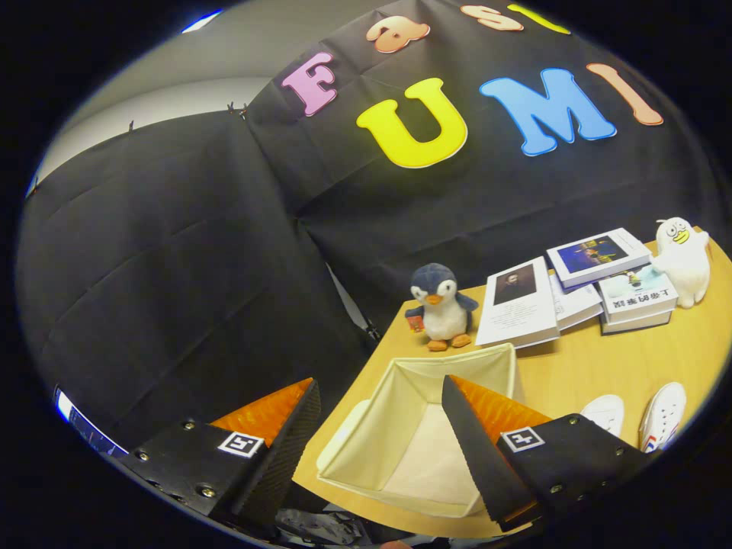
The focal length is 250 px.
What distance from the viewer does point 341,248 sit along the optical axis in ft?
3.371

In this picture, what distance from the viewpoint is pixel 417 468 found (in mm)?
286

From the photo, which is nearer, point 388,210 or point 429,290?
point 429,290

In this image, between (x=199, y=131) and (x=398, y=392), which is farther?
(x=199, y=131)

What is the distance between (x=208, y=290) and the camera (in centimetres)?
69.7

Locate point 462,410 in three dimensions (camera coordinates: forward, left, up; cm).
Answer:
(9.8, -4.6, -7.6)

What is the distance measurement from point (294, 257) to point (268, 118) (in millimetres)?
762

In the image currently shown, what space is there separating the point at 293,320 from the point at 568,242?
1001mm

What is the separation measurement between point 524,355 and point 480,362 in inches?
8.07

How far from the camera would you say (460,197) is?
707 mm

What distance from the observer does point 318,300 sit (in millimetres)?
991

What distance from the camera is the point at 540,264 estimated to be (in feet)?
1.682

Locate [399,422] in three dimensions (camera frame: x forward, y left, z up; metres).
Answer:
(0.334, -0.050, -0.271)

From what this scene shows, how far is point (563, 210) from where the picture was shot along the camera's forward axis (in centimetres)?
55.2

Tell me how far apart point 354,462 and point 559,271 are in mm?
564

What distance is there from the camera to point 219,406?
0.596 meters

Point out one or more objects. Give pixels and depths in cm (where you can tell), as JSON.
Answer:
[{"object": "blue-grey plush penguin", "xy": [442, 305], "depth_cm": 53.0}, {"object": "light wooden table", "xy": [594, 366]}, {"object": "cream fabric storage box", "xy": [410, 426], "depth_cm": 35.6}, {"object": "white plush duck", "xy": [680, 258]}]

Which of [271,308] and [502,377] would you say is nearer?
[502,377]
